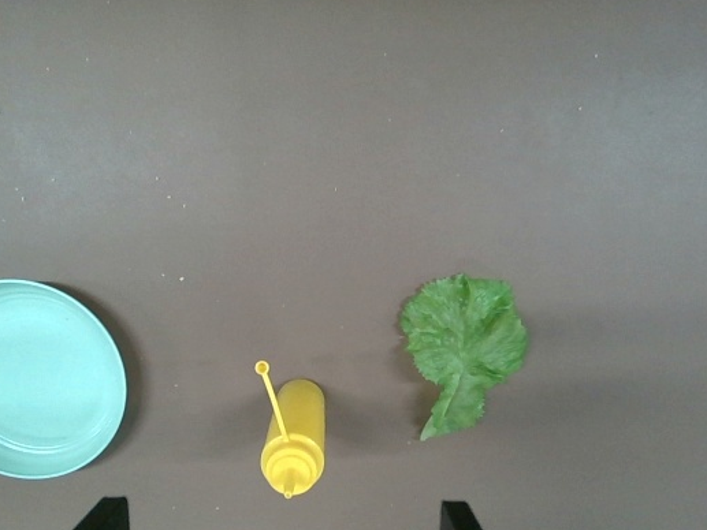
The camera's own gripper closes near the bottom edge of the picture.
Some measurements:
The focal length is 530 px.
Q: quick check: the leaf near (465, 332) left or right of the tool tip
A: right
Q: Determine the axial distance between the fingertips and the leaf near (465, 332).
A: 34.2 centimetres
